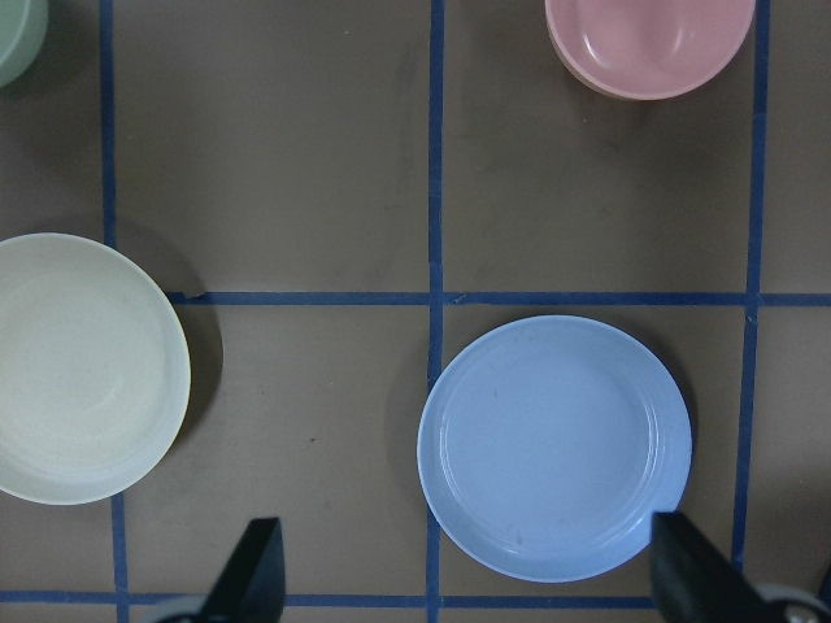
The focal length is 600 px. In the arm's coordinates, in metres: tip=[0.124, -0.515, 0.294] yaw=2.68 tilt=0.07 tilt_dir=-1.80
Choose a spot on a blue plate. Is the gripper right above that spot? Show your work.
Blue plate: at (555, 441)
Spot straight below the gripper: (443, 381)
Offset right in the picture ≈ 0.087 m
Offset up in the picture ≈ -0.052 m
Picture right, in the arm's axes = (cos(yaw), sin(yaw)) = (cos(2.68), sin(2.68)) = (-0.895, 0.445)
Picture up, in the arm's axes = (-sin(yaw), cos(yaw)) = (-0.445, -0.895)
Move = offset right · picture right + offset up · picture up = 0.087 · (-0.895, 0.445) + (-0.052) · (-0.445, -0.895) = (-0.055, 0.085) m
Target = tip + move = (0.124, -0.515) + (-0.055, 0.085) = (0.069, -0.430) m
Length of the move = √((-0.055)² + 0.085²) = 0.101 m
Lined up (within 0.02 m)? 0.101 ≥ 0.02, so no
